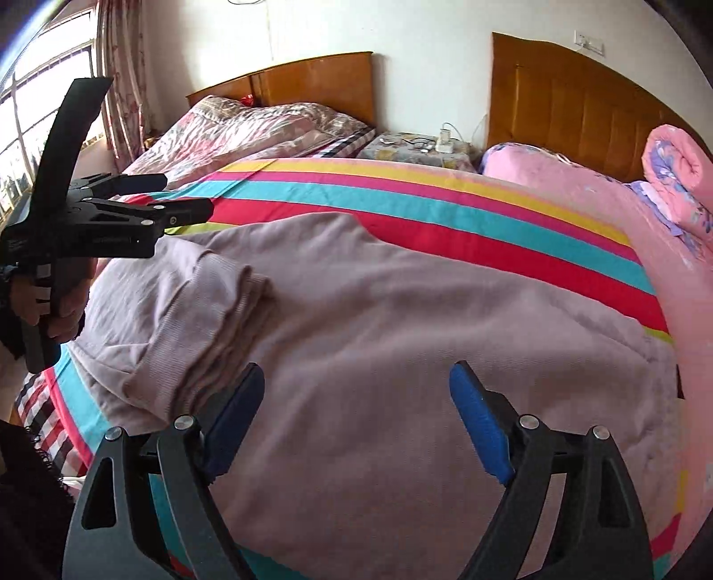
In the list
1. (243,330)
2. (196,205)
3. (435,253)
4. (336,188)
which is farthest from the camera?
(336,188)

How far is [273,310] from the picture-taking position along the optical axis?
8.37 inches

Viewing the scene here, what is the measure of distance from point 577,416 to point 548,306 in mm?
93

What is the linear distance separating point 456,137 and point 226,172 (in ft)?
3.809

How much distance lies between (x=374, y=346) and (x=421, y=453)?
7.7cm

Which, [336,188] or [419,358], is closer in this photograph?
[419,358]

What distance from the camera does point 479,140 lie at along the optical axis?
1.179 metres

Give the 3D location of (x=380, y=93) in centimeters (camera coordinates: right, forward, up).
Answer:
(12.0, 120.1, 109.3)

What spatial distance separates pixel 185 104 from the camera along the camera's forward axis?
1487mm

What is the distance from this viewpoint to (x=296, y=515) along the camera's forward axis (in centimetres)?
11.1

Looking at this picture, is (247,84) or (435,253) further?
(247,84)

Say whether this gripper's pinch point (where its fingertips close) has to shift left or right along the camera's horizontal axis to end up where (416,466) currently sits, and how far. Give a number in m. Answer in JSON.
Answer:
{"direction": "right", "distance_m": 0.031}

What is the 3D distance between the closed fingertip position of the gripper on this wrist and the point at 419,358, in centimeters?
5.9

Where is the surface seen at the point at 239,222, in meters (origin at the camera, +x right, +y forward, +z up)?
(-0.157, 0.330, 0.096)

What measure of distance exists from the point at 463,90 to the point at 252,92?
4.213 feet

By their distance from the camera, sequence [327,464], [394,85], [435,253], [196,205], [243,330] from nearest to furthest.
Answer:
[327,464] → [196,205] → [243,330] → [435,253] → [394,85]

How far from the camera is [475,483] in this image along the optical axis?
11.4cm

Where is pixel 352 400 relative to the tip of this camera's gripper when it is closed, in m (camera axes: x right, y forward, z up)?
(-0.005, 0.029, -0.027)

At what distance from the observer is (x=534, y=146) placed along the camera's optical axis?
0.948 metres

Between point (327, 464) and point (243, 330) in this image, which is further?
point (243, 330)

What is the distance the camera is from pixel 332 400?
0.522ft

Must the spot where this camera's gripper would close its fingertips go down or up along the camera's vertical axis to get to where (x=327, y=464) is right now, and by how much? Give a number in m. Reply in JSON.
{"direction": "down", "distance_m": 0.057}

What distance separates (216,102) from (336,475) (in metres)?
1.965

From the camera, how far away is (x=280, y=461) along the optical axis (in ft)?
0.437

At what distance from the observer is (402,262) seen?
9.25 inches

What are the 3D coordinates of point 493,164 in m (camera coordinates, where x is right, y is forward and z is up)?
(0.515, 0.873, 0.496)

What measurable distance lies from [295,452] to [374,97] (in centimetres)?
160.2
